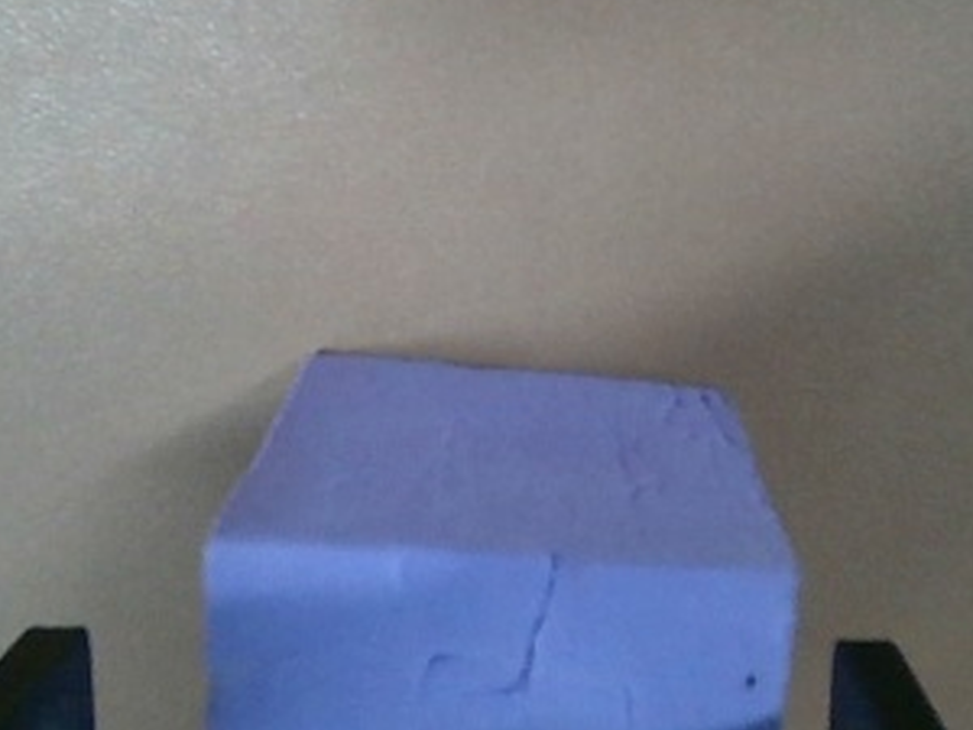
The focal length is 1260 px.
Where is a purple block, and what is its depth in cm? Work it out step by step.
Pixel: (507, 588)
Edges: (212, 673), (786, 673)
Apparent size = 786 - 212 = 574 px
Real size: about 6.1 cm
Distance from the camera = focal length * real size / apparent size = 1260 * 6.1 / 574 = 13.4 cm
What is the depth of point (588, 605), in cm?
13.1
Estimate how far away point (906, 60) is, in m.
0.179
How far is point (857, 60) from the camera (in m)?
0.179
